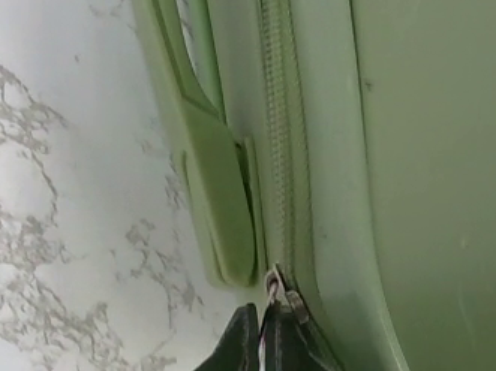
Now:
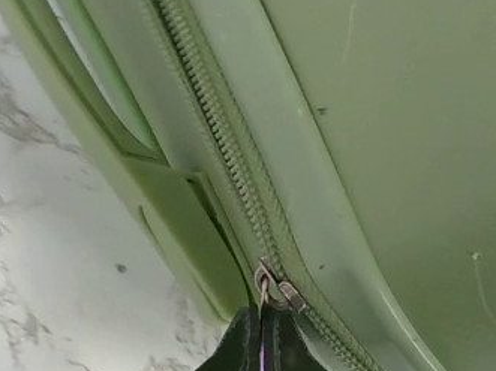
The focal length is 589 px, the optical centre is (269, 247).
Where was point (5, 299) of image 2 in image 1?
[171, 266]
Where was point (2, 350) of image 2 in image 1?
[161, 311]
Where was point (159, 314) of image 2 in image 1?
hidden
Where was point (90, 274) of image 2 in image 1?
hidden
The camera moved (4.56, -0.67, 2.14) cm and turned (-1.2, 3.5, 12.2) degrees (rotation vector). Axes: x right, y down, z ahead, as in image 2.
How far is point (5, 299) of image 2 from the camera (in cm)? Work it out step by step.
In image 1: (171, 266)
Lens distortion: small
Corrected for the turn = (171, 266) rotated by (1.2, -3.5, -12.2) degrees = (139, 278)
Shift in x = 139 - 5 = 134 px
Pixels from centre = 139 - 269 = -130 px
Depth = (focal length · move right - pixels from centre · move ahead) / shift = (589 · 4.56 - (-130) · 2.14) / 134 = (2685.84 - (-278.2)) / 134 = 2964.04 / 134 = 22.1 cm
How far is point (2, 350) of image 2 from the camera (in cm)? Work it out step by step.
In image 1: (161, 311)
Lens distortion: small
Corrected for the turn = (161, 311) rotated by (1.2, -3.5, -12.2) degrees = (139, 325)
Shift in x = 139 - 2 = 137 px
Pixels from centre = 139 - 269 = -130 px
Depth = (focal length · move right - pixels from centre · move ahead) / shift = (589 · 4.56 - (-130) · 2.14) / 137 = (2685.84 - (-278.2)) / 137 = 2964.04 / 137 = 21.6 cm
